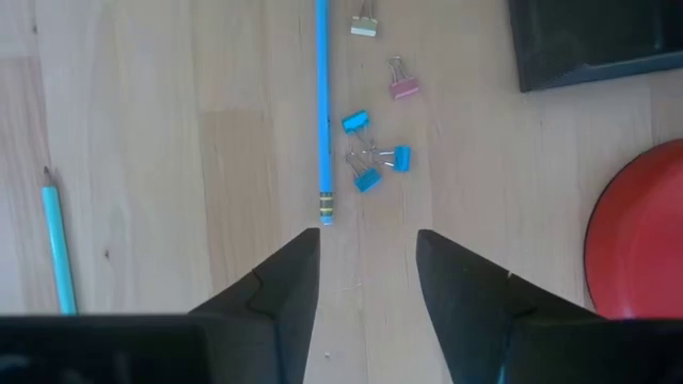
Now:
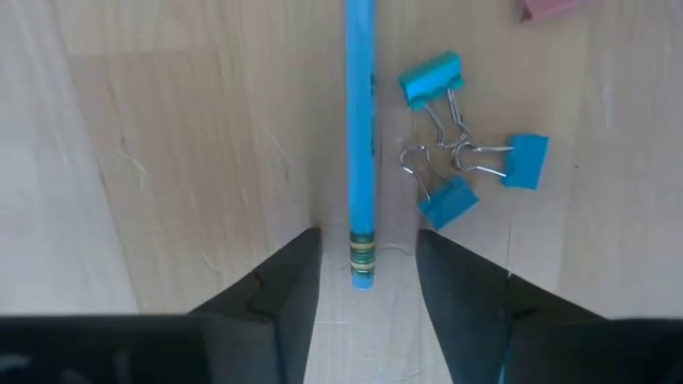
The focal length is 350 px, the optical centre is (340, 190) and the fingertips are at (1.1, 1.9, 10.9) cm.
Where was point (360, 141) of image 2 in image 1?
[322, 146]
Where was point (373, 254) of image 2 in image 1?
[332, 204]
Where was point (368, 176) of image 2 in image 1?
[328, 164]
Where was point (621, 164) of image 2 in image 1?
[451, 160]
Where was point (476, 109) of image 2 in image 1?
[378, 135]
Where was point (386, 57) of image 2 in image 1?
[335, 111]
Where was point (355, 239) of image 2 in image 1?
[322, 195]
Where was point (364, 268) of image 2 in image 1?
[327, 210]
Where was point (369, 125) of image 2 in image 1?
[327, 139]
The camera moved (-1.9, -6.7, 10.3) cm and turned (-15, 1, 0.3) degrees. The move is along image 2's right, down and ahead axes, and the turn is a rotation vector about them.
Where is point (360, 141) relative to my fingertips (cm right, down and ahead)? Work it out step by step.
In image 1: (322, 146)
Lens distortion: small
With the camera's turn undone = (322, 146) rotated by (15, -1, -0.3) degrees = (314, 47)
Parallax in y = 47 − 141 = -94 px
Pixels from centre = 47 − 190 = -143 px
Depth = (focal length × move down − pixels from centre × move ahead) ÷ parallax = (350 × (-6.7) − (-143) × 10.3) ÷ (-94) = (-2345 − (-1472.9)) ÷ (-94) = -872.1 ÷ (-94) = 9.3 cm
Right of the camera = (x − centre x) × depth ÷ focal length = (360 − 340) × 9.3 ÷ 350 = 0.5 cm
Down from the camera = (y − centre y) × depth ÷ focal length = (141 − 190) × 9.3 ÷ 350 = -1.3 cm
From the fingertips = (right, down, depth) − fingertips = (0.5, -1.3, 9.3) − (1.1, 1.9, 10.9) = (-0.6, -3.2, -1.6) cm
Between the fingers? no
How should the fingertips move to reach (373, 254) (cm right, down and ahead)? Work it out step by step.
In image 1: (332, 204)
Lens distortion: small
With the camera's turn undone = (332, 204) rotated by (15, -1, -0.3) degrees = (325, 111)
Parallax in y = 111 − 254 = -143 px
Pixels from centre = 111 − 190 = -79 px
Depth = (focal length × move down − pixels from centre × move ahead) ÷ parallax = (350 × (-6.7) − (-79) × 10.3) ÷ (-143) = (-2345 − (-813.7)) ÷ (-143) = -1531.3 ÷ (-143) = 10.7 cm
Right of the camera = (x − centre x) × depth ÷ focal length = (373 − 340) × 10.7 ÷ 350 = 1.0 cm
Down from the camera = (y − centre y) × depth ÷ focal length = (254 − 190) × 10.7 ÷ 350 = 2.0 cm
From the fingertips = (right, down, depth) − fingertips = (1.0, 2.0, 10.7) − (1.1, 1.9, 10.9) = (-0.1, 0.1, -0.2) cm
Between the fingers? yes
